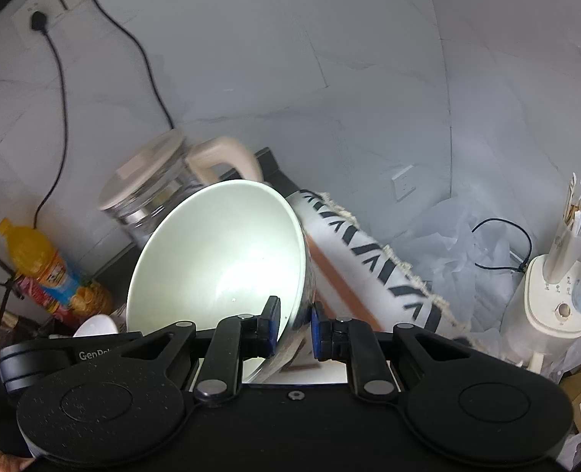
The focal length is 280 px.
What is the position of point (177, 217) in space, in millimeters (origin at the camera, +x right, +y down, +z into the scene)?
(-84, -13, 199)

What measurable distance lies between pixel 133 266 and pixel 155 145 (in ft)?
0.91

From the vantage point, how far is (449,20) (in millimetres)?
458

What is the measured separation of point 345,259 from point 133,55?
436mm

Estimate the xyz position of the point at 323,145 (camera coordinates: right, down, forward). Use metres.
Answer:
(0.070, -0.192, 0.578)

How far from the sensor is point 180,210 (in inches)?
7.77

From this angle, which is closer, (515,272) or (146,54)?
(146,54)

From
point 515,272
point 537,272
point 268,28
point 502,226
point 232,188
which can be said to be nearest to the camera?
point 232,188

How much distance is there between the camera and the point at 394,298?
0.929ft

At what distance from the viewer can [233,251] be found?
21.2 cm

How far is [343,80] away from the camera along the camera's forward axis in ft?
1.67

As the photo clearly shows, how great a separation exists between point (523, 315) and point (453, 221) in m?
0.42

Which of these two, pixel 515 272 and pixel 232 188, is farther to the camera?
pixel 515 272

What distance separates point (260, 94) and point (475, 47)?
53.2cm

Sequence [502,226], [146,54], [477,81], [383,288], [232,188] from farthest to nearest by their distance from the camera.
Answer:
[502,226] → [477,81] → [146,54] → [383,288] → [232,188]

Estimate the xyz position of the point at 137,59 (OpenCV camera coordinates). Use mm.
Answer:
(-237, -272, 328)

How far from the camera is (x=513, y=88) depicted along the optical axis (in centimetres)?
43.8

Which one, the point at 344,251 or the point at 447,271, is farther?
the point at 447,271

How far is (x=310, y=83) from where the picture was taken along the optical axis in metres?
0.48

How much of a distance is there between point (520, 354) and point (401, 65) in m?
0.73

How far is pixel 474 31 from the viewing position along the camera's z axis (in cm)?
42.3

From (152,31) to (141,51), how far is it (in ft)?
0.12

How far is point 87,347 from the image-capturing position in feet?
0.33
